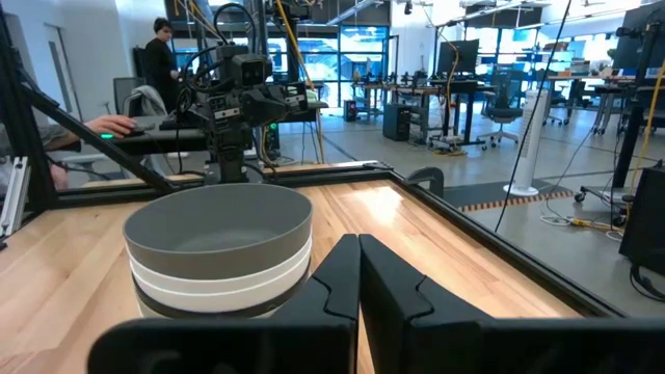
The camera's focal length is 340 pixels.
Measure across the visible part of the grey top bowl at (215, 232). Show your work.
Real span ≈ 13.3 cm
Edge pixels: (127, 242), (310, 222)
Span in the image = sqrt((310 - 127)^2 + (242 - 222)^2) = 184 px
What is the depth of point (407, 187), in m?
0.74
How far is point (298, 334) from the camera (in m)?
0.04
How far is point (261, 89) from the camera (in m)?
0.57
